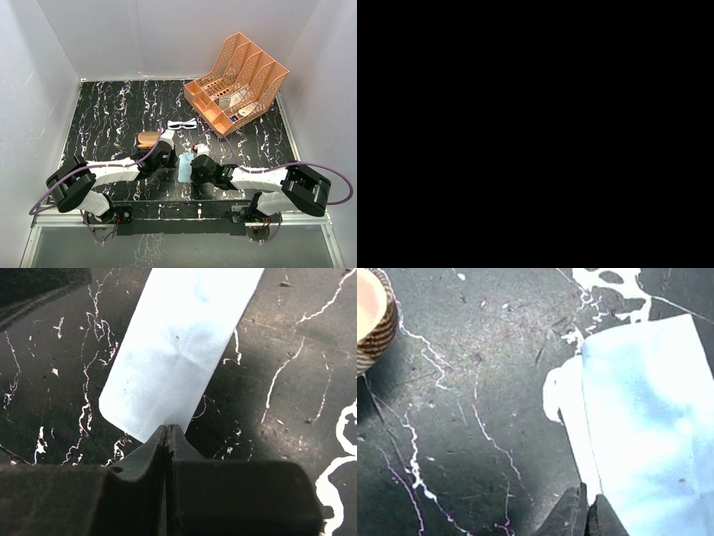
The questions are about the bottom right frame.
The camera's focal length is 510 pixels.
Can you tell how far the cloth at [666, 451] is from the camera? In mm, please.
About 194 millimeters.

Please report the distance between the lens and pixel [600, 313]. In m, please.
About 0.194 meters.

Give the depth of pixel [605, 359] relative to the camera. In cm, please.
About 19.2 centimeters.

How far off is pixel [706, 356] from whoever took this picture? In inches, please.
About 8.0 inches.

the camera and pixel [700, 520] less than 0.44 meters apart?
Yes.

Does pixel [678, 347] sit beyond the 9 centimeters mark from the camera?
Yes.

